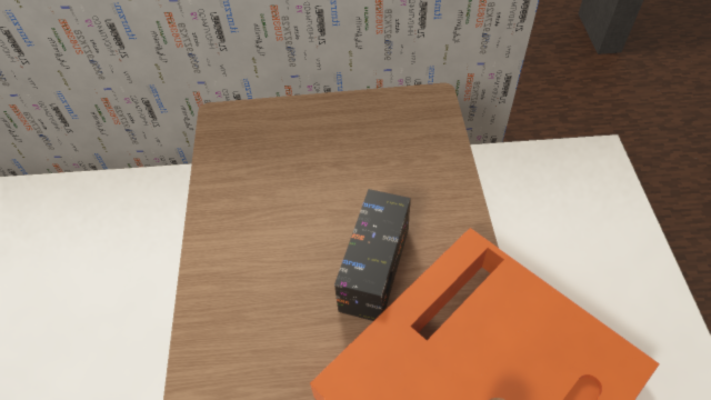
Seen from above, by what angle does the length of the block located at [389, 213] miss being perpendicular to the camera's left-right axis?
19°
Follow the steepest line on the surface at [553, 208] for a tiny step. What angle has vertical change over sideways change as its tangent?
0°
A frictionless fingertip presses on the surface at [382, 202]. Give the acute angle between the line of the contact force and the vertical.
0°
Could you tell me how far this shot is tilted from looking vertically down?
37°
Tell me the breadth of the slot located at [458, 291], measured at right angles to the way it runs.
1.9 centimeters
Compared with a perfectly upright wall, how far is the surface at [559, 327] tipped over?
90°
